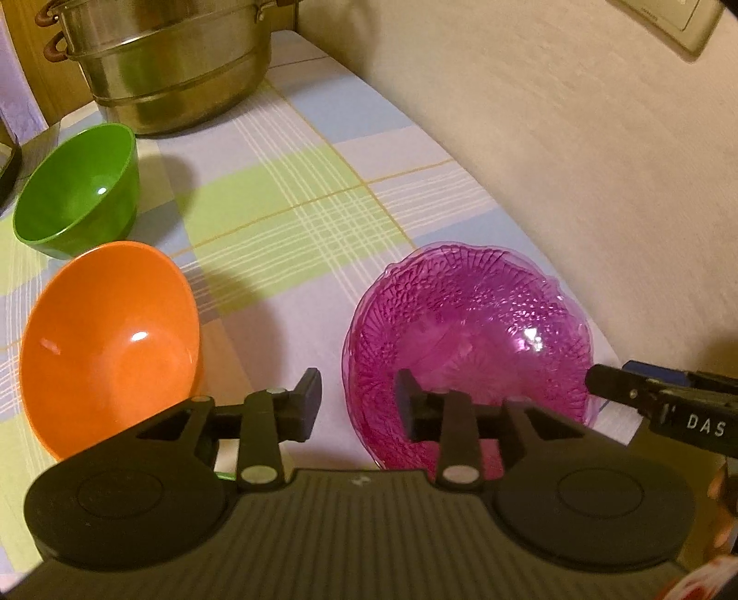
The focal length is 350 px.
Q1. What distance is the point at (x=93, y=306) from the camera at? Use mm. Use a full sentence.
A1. The range from the camera to the point at (x=93, y=306) is 197 mm.

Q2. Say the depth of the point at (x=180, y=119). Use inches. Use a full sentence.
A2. In camera coordinates, the point at (x=180, y=119) has a depth of 12.7 in.

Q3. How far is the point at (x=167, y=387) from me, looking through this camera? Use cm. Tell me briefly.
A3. The point at (x=167, y=387) is at a depth of 21.6 cm.

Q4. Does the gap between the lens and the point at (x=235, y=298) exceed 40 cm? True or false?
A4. false

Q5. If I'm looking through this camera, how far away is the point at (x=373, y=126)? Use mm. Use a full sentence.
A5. In this image, the depth of the point at (x=373, y=126) is roughly 376 mm.

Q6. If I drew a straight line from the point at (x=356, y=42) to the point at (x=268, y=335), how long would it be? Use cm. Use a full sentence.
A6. The segment joining the point at (x=356, y=42) and the point at (x=268, y=335) has a length of 43.1 cm.

